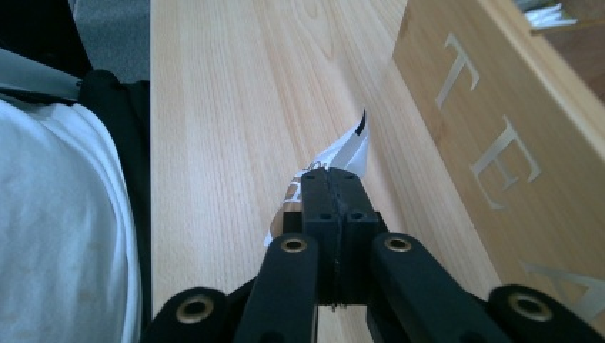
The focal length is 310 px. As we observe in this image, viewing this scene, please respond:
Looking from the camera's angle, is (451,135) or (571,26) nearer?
(571,26)

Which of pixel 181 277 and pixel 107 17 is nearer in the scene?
pixel 181 277

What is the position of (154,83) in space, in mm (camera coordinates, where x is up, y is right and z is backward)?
(60, -100, -210)

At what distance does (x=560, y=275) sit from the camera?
11.1 centimetres

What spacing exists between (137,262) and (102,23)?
144.7 centimetres

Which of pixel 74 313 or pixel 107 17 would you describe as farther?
pixel 107 17

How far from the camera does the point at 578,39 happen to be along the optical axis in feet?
0.388

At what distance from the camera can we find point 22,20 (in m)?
0.316

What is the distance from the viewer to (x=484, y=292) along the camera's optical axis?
0.459 ft

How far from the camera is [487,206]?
0.471 ft

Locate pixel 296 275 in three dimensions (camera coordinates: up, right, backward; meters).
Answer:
(-0.020, -0.001, -0.060)

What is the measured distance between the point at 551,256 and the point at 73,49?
487mm

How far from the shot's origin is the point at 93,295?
0.163 m

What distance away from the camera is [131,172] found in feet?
0.757

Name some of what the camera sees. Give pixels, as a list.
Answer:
- packet (353,152)

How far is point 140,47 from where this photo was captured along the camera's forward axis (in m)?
1.179

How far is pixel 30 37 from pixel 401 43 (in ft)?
1.242

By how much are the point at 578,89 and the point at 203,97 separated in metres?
0.186
